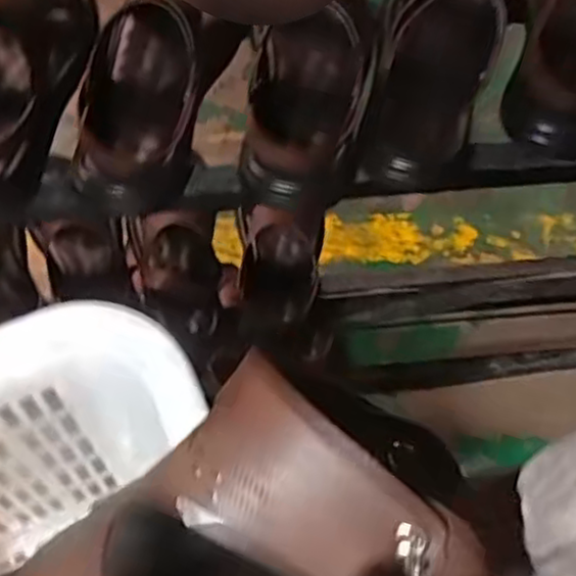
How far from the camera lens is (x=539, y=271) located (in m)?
1.372

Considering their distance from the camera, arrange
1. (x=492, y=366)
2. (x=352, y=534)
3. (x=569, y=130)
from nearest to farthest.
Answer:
1. (x=352, y=534)
2. (x=569, y=130)
3. (x=492, y=366)

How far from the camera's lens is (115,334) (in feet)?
1.849

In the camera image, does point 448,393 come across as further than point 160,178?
Yes

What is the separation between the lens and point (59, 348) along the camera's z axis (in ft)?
1.842

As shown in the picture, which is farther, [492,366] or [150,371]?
[492,366]

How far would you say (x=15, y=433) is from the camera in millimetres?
658

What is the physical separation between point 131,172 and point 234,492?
0.391 m

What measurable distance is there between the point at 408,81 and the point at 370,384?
680 millimetres

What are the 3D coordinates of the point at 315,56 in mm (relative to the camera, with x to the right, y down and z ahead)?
(25, -217, 690)

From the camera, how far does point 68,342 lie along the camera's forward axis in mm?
561

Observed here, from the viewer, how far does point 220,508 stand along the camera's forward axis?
0.240 meters

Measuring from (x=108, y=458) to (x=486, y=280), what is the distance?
0.802m

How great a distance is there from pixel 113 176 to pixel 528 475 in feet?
1.360

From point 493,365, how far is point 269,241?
53.7 centimetres

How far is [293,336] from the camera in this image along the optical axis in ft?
2.946

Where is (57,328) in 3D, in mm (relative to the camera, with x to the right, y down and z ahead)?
(-179, 31, 562)

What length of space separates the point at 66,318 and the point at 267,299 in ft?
1.161

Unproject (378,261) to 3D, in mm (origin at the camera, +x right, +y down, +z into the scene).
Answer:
(184, -53, 1508)

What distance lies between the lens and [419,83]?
2.269 ft

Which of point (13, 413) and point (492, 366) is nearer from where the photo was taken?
point (13, 413)

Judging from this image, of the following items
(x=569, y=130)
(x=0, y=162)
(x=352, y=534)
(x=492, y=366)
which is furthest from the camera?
(x=492, y=366)

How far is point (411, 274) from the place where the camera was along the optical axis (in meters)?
1.342
